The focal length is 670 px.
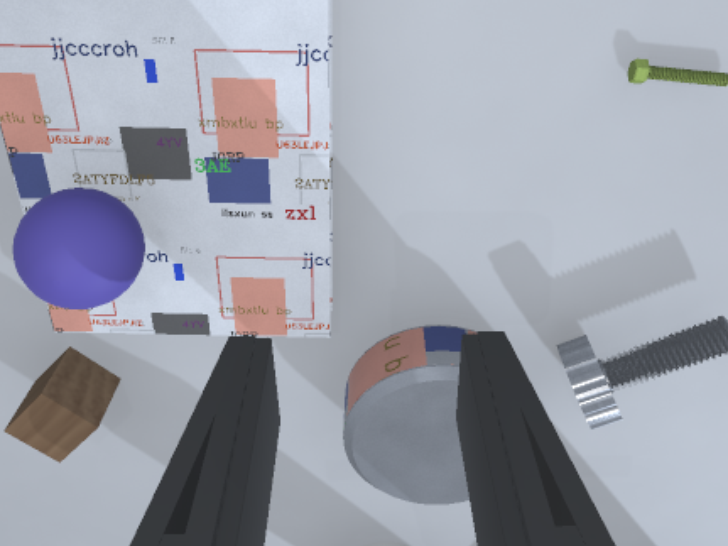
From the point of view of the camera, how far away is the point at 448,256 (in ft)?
0.942

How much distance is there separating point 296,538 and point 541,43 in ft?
0.978

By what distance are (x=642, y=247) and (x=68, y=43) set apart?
23.5 cm

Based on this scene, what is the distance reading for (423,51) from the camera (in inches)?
9.39

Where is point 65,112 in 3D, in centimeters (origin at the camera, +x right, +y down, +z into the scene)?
(-10.5, -5.6, 23.2)

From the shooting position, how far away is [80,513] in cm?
38.3

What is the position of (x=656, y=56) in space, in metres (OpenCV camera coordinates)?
(0.106, -0.079, 0.238)

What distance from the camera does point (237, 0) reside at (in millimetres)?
210

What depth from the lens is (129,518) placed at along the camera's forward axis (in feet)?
1.261

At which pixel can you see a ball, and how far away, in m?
(78, 249), 0.218 m

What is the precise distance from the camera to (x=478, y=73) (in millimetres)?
243

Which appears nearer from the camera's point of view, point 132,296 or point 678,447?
point 132,296

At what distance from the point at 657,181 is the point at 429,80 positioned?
10.2 cm

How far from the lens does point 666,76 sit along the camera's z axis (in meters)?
0.237

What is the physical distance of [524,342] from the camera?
31.3cm

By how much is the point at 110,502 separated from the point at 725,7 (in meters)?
0.374

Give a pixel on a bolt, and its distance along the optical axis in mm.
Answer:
(678, 75), 237 mm

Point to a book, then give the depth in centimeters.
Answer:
(166,80), 22.5 centimeters

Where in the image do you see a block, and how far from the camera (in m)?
(65, 404), 0.296 m

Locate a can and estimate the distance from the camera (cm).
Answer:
(407, 416), 29.1 cm
